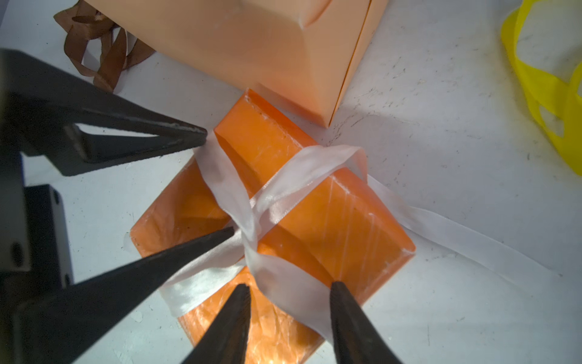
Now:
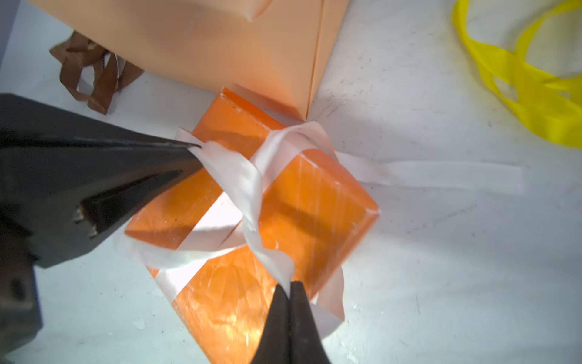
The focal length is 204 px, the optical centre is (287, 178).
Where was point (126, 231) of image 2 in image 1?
[133, 233]
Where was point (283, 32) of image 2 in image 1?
[329, 39]
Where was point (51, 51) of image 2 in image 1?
[55, 16]
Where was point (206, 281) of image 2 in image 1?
[218, 299]
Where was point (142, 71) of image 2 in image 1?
[153, 51]
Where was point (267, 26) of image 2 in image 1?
[317, 34]
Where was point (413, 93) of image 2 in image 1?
[448, 113]
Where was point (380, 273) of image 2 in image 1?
[392, 298]
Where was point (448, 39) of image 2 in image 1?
[493, 57]
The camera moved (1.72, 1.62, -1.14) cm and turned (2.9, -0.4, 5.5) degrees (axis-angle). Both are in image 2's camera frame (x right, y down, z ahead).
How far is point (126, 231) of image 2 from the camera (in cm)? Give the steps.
Same point in image 1: (133, 233)
Lens distortion: small
With the camera's turn undone = (133, 233) rotated by (-2.9, 0.4, -5.5) degrees = (139, 259)
Shift in y = 259 - 231 = 28 px
Pixels from centre = 259 - 178 = 81 px
Depth = (focal length * move down - pixels from centre * move ahead) / shift = (204 * 1.62 - 81 * (-1.14)) / 28 = (330.48 - (-92.34)) / 28 = 422.82 / 28 = 15.1 cm
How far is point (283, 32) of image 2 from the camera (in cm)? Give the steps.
Same point in image 1: (329, 39)
Lens distortion: small, but non-square pixels can throw off triangulation
Depth by eye ≈ 11.2 cm
